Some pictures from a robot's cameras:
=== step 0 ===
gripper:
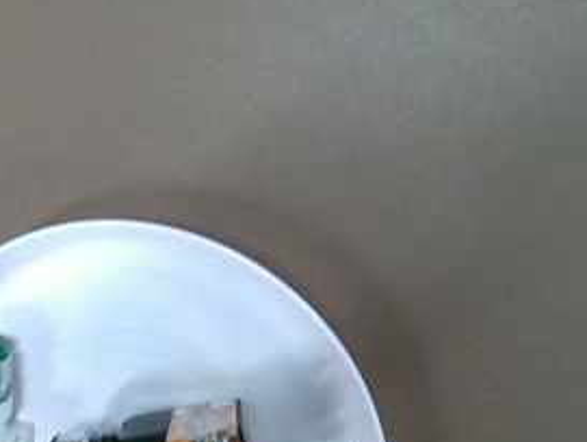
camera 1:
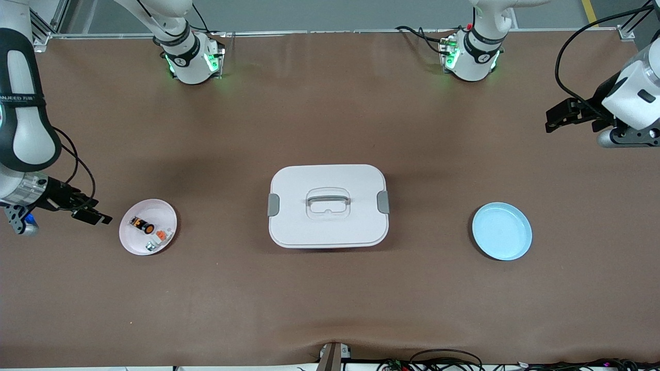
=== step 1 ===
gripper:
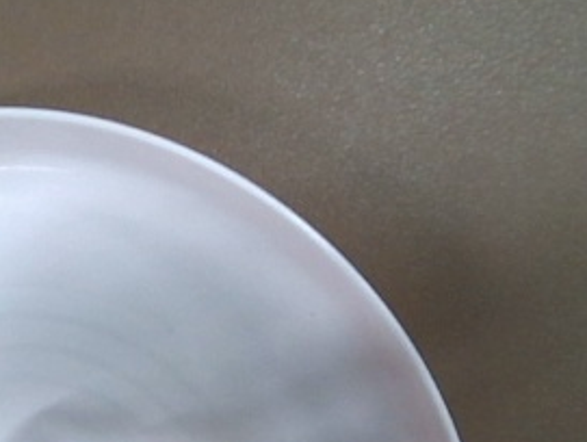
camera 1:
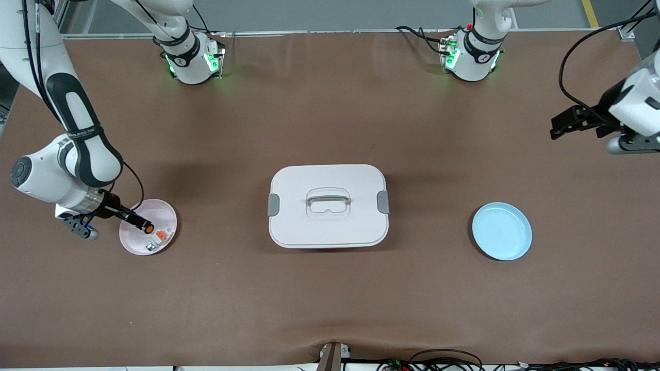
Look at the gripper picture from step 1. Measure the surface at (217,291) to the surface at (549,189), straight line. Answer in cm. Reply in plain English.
It comes to 6.5 centimetres.
